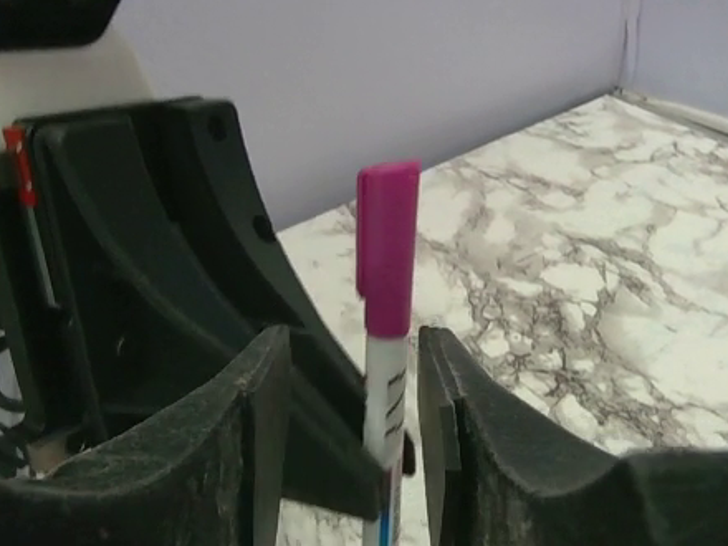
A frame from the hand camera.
the spot at pixel x=100, y=460 vs the spot at pixel x=70, y=229 farther: The spot at pixel x=70, y=229.
